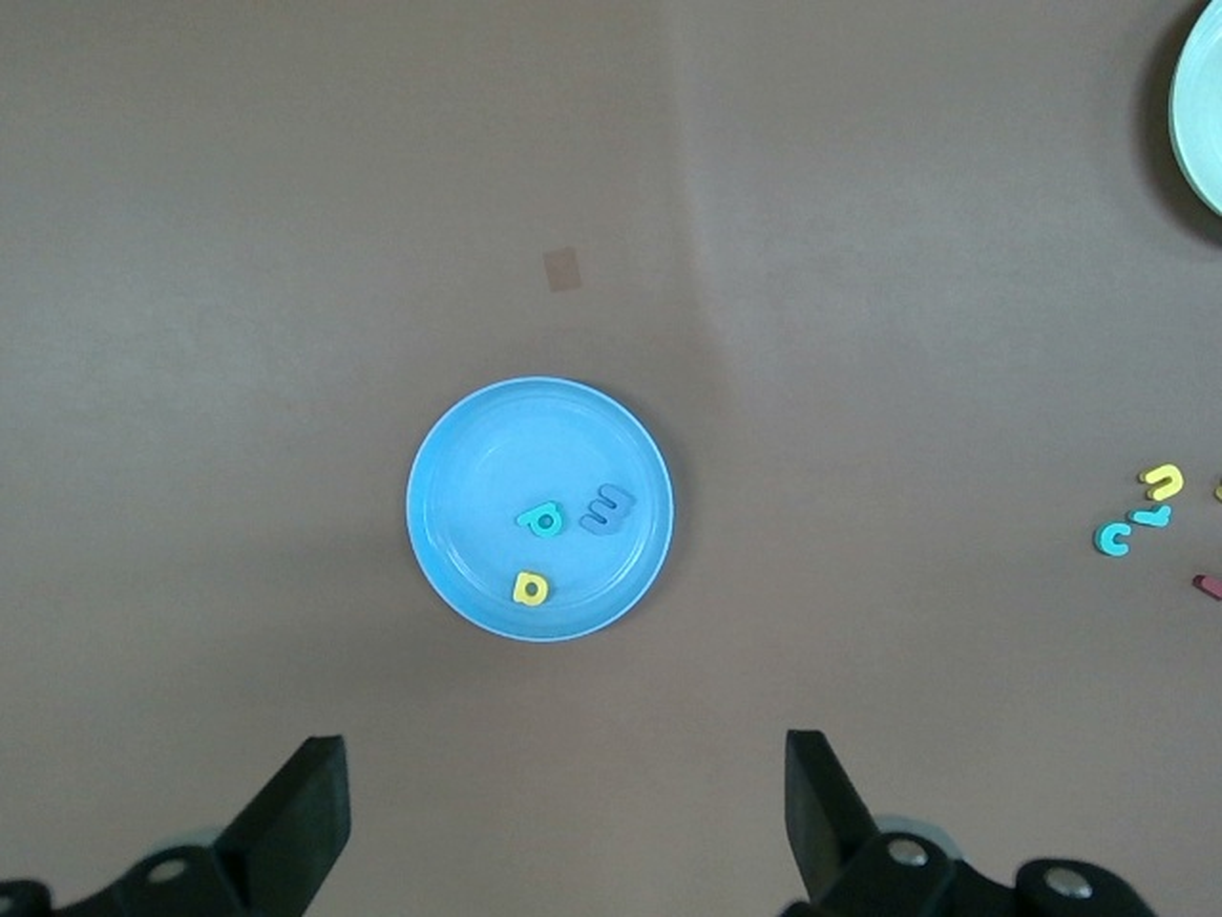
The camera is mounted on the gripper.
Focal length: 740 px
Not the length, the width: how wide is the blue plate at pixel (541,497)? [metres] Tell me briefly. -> Side to side, the width of the blue plate at pixel (541,497) is about 0.197 m.
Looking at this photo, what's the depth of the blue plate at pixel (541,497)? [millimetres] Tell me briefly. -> The blue plate at pixel (541,497) appears at a camera distance of 563 mm.
